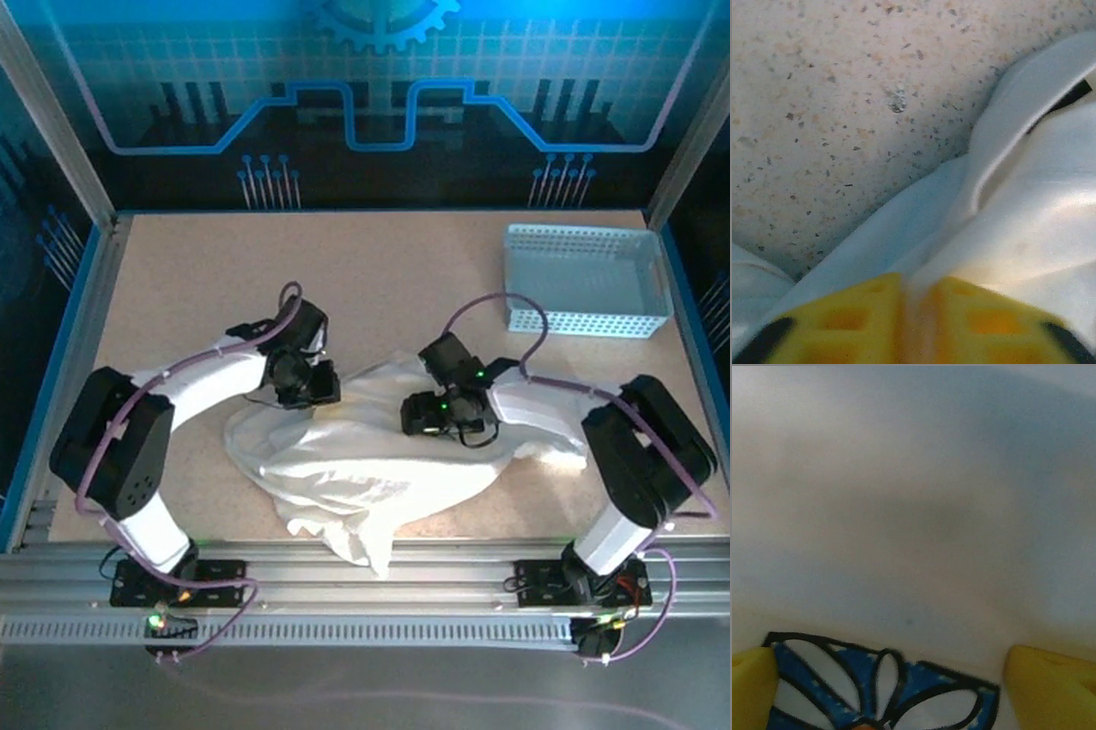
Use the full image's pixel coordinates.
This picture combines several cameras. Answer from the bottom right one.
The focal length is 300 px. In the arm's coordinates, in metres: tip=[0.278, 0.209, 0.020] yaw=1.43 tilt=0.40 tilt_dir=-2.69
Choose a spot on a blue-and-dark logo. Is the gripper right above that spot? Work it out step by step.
Blue-and-dark logo: pixel (879, 689)
Spot straight below the gripper: (894, 657)
Offset right in the picture ≈ -0.005 m
Offset up in the picture ≈ -0.011 m
Picture right, in the arm's axes = (cos(yaw), sin(yaw)) = (cos(1.43), sin(1.43)) = (0.140, 0.990)
Picture up, in the arm's axes = (-sin(yaw), cos(yaw)) = (-0.990, 0.140)
Move = offset right × picture right + offset up × picture up = -0.005 × (0.140, 0.990) + (-0.011) × (-0.990, 0.140) = (0.010, -0.006) m
New position = tip + move = (0.278, 0.209) + (0.010, -0.006) = (0.288, 0.203) m
Distance to move = √(0.010² + (-0.006)²) = 0.012 m
Lined up (within 0.02 m)? 0.012 < 0.02, so yes
